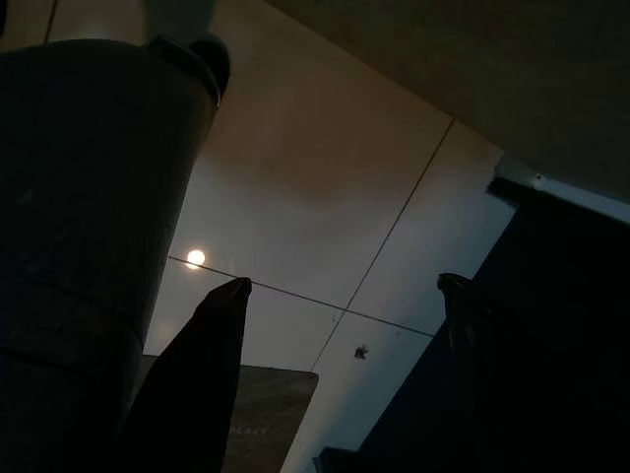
nearer item, the point at (541, 68) vs the point at (267, 432):
the point at (541, 68)
estimated depth of the point at (433, 47):
0.34 metres
Distance (the point at (317, 274), the point at (267, 432)):
0.42 metres
the point at (317, 274) depth (from camera):
0.77 metres
farther of the point at (608, 197) and the point at (227, 276):
the point at (227, 276)
measured depth of the point at (267, 402):
0.87 metres
the point at (541, 68) to the point at (227, 276) dist:
0.58 metres
